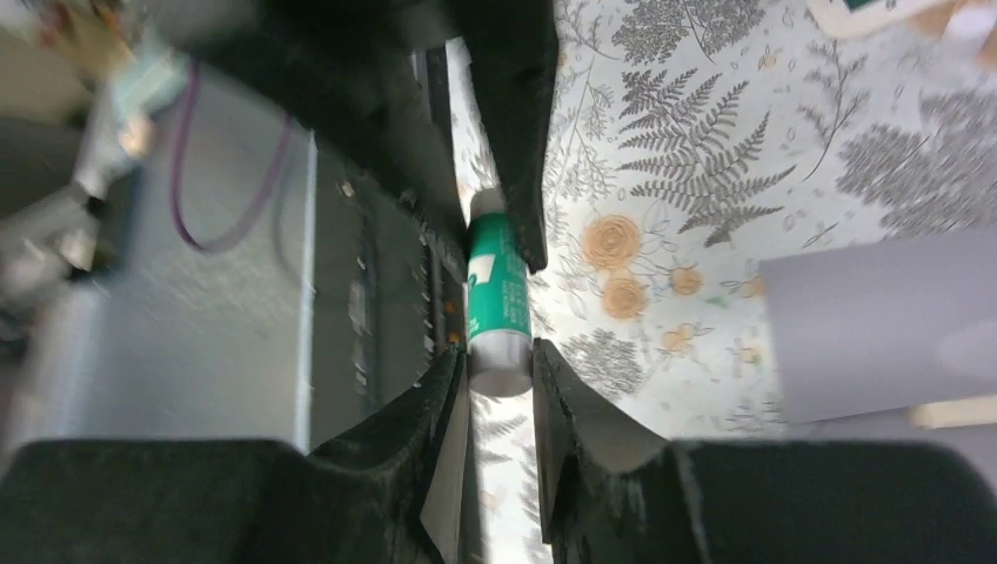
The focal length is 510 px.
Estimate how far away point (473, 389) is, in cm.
14.7
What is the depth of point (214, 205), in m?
0.57
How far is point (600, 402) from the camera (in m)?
0.10
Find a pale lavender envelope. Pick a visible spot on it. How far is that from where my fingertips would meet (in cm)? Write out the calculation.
Where the fingertips would meet: at (500, 350), depth ~ 14.9 cm
Pale lavender envelope: at (884, 306), depth ~ 26.6 cm
Ahead = object depth - fingertip depth = 26.6 - 14.9 = 11.7 cm
Right of the fingertips ~ 20.2 cm
Down from the fingertips ~ -0.9 cm
Distance = sqrt(ahead**2 + right**2 + down**2) = sqrt(11.7**2 + 20.2**2 + (-0.9)**2) = 23.4 cm
